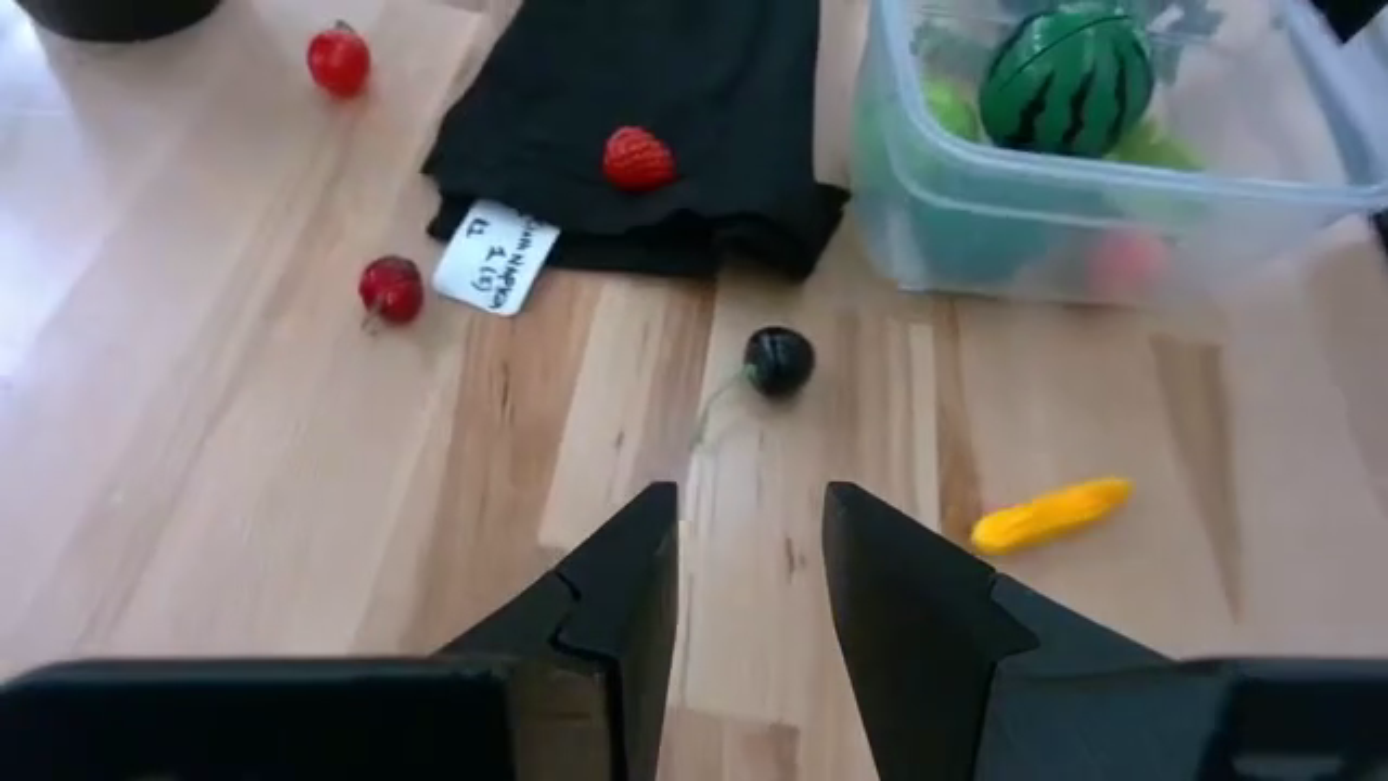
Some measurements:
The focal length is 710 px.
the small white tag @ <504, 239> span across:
35 mm.
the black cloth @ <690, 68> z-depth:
321 mm.
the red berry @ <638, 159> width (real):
28 mm.
